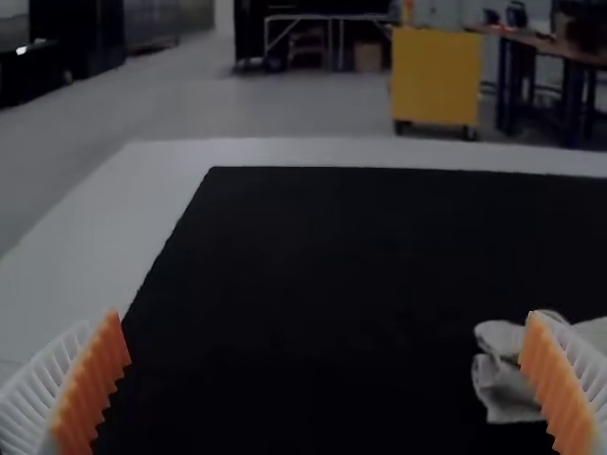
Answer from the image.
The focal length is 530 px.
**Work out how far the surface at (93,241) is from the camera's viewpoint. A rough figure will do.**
Roughly 24 inches.

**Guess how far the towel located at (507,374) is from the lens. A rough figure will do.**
The towel located at (507,374) sits about 15 inches away.

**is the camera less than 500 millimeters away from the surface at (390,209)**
no

